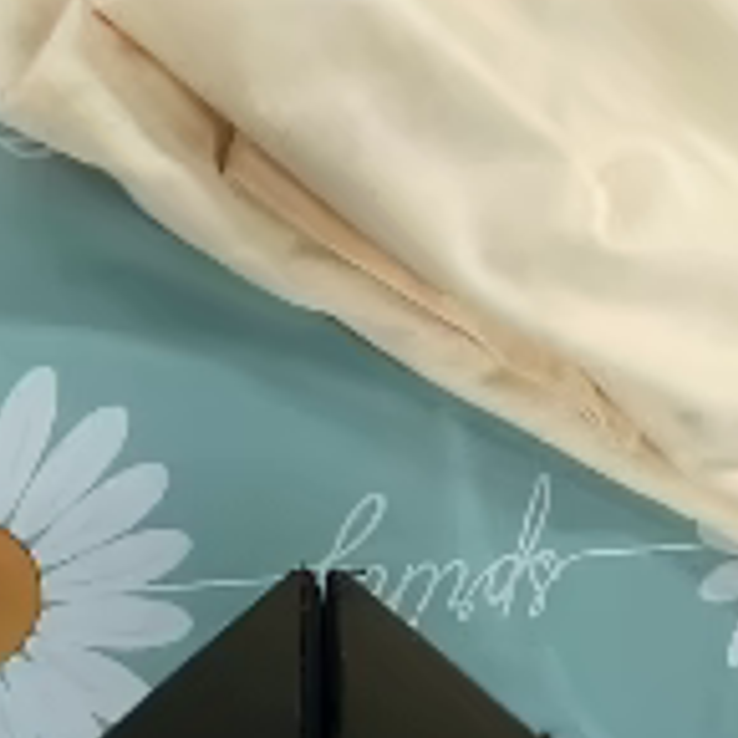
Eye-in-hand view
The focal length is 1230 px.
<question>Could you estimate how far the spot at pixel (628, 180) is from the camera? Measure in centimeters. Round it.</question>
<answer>39 centimeters</answer>
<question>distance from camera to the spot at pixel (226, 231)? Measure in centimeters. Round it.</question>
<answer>33 centimeters</answer>
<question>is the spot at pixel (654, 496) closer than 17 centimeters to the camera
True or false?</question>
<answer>false</answer>
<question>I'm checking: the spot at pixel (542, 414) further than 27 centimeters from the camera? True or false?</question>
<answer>true</answer>
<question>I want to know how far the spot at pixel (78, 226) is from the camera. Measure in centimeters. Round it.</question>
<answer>31 centimeters</answer>
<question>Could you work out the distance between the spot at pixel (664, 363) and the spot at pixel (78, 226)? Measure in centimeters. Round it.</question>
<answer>19 centimeters</answer>
